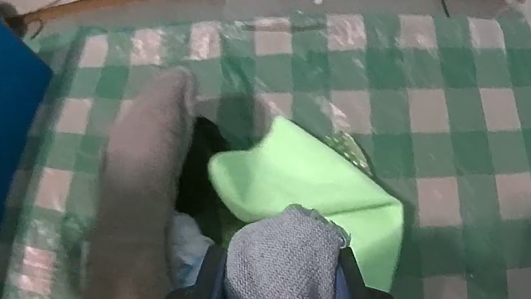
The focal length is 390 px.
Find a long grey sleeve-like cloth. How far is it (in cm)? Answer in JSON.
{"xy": [144, 182], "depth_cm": 20.3}
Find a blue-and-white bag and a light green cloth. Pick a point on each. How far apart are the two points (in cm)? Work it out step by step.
Blue-and-white bag: pixel (186, 245), depth ≈ 23.1 cm
Light green cloth: pixel (301, 175), depth ≈ 25.8 cm
Difference in the image plane ≈ 8.3 cm
Depth difference = 25.8 − 23.1 = 2.7 cm
Distance = √(difference in the image plane² + depth difference²) = √(8.3² + 2.7²) = 8.7 cm
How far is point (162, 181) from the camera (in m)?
0.206
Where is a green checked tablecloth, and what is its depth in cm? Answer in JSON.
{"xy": [514, 144], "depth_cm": 25.5}
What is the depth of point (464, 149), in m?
0.263
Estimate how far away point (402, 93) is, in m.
0.285
